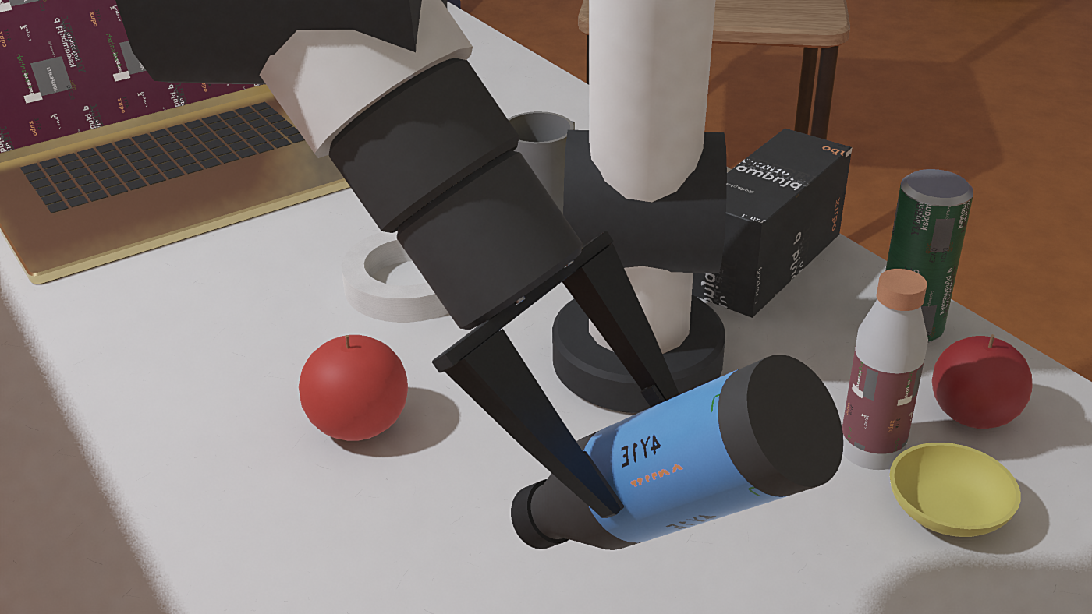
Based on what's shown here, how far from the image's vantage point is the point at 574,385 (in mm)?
905

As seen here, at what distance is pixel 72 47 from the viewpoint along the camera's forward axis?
123.6 cm

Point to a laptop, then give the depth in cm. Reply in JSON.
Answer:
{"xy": [129, 146], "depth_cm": 124.3}

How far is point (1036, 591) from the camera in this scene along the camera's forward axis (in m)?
0.748

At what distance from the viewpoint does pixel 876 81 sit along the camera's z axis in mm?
2848

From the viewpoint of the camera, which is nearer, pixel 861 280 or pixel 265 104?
pixel 861 280

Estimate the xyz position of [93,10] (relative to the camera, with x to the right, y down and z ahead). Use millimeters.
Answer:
(-467, -306, 1242)

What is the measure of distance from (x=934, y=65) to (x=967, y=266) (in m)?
0.923

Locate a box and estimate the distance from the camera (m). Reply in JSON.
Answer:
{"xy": [777, 219], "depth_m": 0.965}

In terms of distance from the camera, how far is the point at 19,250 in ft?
3.528

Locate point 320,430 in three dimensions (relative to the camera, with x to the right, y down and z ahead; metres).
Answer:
(-0.160, 0.088, 0.855)

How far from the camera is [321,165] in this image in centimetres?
120.1

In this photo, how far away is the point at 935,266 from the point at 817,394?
1.650 feet

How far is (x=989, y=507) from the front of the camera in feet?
2.629

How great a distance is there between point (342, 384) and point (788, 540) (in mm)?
317

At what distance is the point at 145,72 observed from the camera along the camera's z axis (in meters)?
1.277

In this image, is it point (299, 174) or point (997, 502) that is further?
point (299, 174)

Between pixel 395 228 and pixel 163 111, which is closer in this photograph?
pixel 395 228

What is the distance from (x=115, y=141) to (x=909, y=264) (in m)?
0.810
